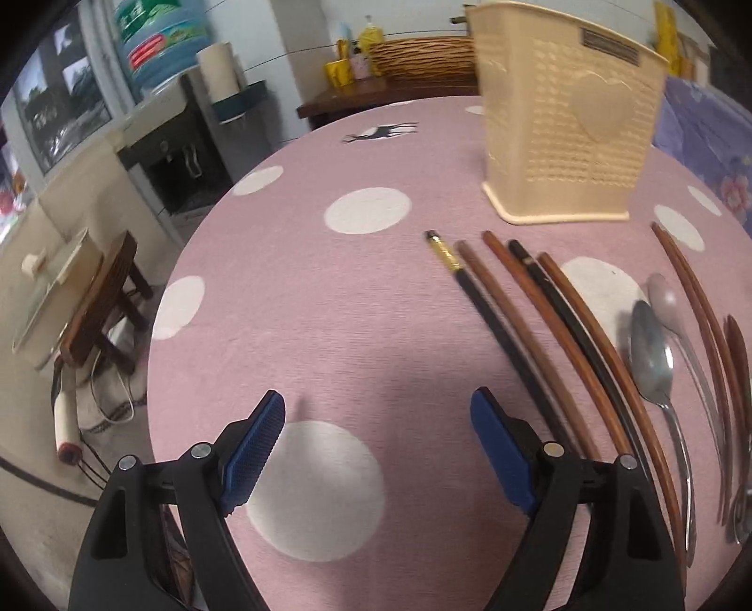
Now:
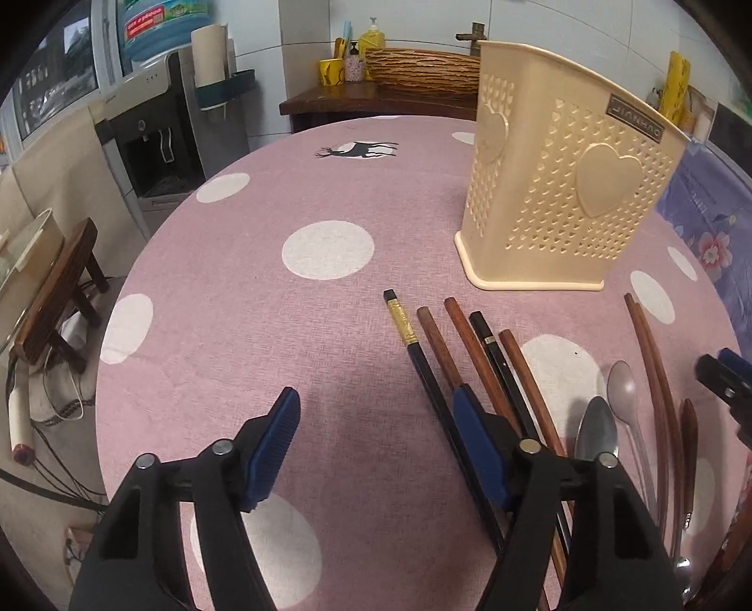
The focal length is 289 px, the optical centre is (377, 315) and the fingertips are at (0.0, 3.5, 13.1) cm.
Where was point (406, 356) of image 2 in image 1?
[453, 283]
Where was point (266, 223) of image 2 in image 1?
[305, 200]
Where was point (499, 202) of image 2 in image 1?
[513, 139]
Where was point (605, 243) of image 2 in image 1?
[618, 169]
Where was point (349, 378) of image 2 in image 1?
[401, 307]
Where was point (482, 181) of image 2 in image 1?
[495, 125]
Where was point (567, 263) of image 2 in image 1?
[589, 195]
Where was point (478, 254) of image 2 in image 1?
[506, 193]
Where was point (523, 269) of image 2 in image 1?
[549, 202]
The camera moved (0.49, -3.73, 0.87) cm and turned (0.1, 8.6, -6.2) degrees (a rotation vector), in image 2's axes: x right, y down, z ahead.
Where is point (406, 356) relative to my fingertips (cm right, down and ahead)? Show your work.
Match in image 1: (453, 283)
Lens distortion: small
Corrected for the turn = (453, 283) rotated by (-0.1, -8.6, 6.2) degrees = (411, 290)
Disparity in y = 290 - 356 = -66 px
Pixels from centre = 290 - 315 = -25 px
Depth = (focal length * move down - pixels from centre * move ahead) / disparity = (289 * (-3.73) - (-25) * 0.87) / (-66) = (-1077.97 - (-21.75)) / (-66) = -1056.22 / (-66) = 16.0 cm
Right of the camera = (x - centre x) * depth / focal length = (406 - 377) * 16.0 / 289 = 1.6 cm
Down from the camera = (y - centre y) * depth / focal length = (356 - 315) * 16.0 / 289 = 2.3 cm
Offset = (right, down, depth) - fingertips = (1.6, 2.3, 16.0) - (0.0, 3.5, 13.1) = (1.6, -1.2, 2.9) cm
Between the fingers? no
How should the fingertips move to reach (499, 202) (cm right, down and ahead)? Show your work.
Match in image 1: (513, 139)
Lens distortion: too large to triangulate
Estimated depth: about 13.8 cm
Right of the camera: about 6.7 cm
Down from the camera: about -6.1 cm
Offset = (right, down, depth) - fingertips = (6.7, -6.1, 13.8) - (0.0, 3.5, 13.1) = (6.7, -9.6, 0.7) cm
Between the fingers? no
